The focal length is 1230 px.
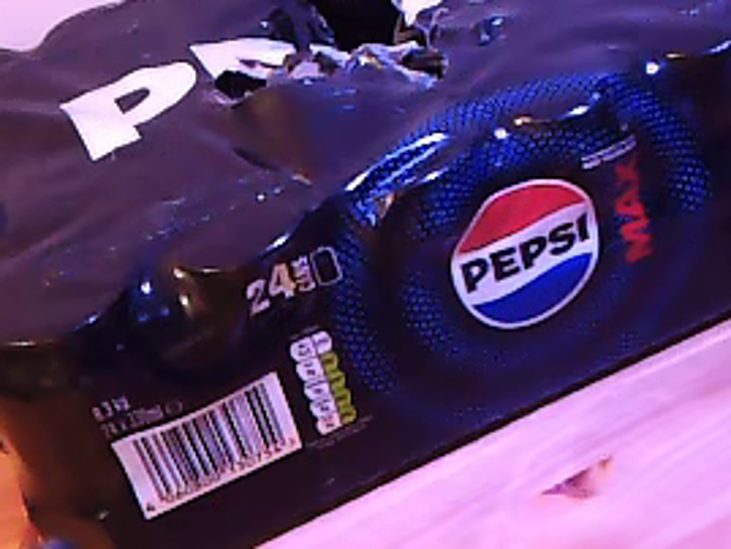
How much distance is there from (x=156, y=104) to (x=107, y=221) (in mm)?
79

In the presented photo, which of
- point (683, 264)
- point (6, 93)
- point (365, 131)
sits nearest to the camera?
point (365, 131)

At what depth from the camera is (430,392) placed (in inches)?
17.75

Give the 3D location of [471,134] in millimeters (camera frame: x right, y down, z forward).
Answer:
(37, -49, 428)

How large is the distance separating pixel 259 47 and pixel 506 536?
226 mm

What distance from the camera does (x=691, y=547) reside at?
415 millimetres

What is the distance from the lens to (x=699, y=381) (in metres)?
0.476

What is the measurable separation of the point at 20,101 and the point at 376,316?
19.2 cm

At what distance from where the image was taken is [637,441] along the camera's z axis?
0.458 metres

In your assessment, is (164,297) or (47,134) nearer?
(164,297)

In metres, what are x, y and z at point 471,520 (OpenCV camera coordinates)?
(0.039, 0.090, 0.444)

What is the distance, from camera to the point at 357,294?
0.422 metres

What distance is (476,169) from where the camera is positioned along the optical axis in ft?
1.394

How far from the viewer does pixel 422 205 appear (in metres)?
0.420

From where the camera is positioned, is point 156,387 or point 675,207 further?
point 675,207

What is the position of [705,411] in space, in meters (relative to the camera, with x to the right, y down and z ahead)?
(0.128, 0.052, 0.463)

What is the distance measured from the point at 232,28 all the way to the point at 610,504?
0.262 metres

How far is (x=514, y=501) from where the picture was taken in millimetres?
447

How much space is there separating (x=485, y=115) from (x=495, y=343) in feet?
0.276

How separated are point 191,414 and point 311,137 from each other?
108mm

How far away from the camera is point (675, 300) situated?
48.1cm

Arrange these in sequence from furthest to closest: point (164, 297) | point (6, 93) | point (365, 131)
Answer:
point (6, 93), point (365, 131), point (164, 297)

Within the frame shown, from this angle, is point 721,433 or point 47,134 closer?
point 721,433
